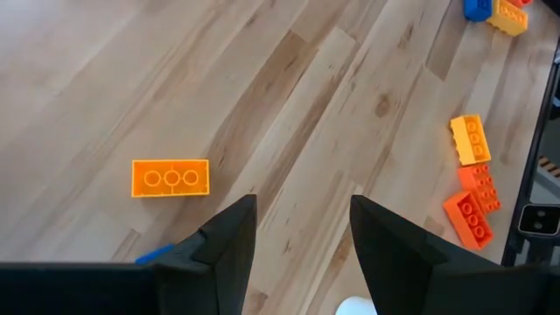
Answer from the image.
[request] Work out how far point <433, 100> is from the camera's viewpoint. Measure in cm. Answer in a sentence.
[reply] The depth of point <433, 100> is 38.8cm.
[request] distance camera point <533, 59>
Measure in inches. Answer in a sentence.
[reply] Point <533, 59> appears at a camera distance of 18.7in.
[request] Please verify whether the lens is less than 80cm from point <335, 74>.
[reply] Yes.
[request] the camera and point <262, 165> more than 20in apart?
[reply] No.
